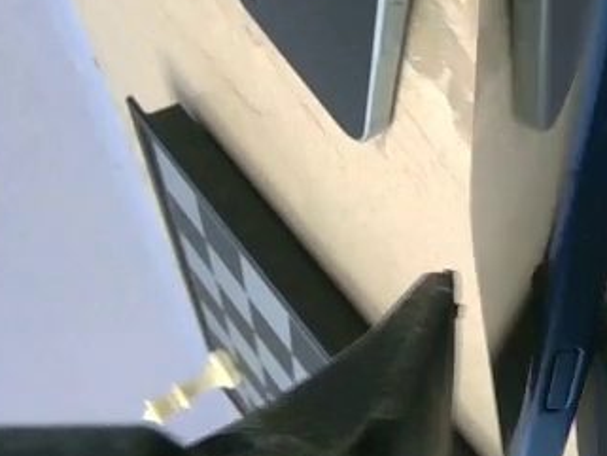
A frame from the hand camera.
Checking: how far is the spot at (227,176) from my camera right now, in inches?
14.4 inches.
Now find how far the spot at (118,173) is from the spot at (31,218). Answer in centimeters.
6.3 centimeters.
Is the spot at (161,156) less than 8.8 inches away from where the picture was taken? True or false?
False.
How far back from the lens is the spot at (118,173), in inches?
25.2 inches.
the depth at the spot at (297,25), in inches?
8.6 inches.
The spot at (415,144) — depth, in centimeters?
21.0 centimeters.
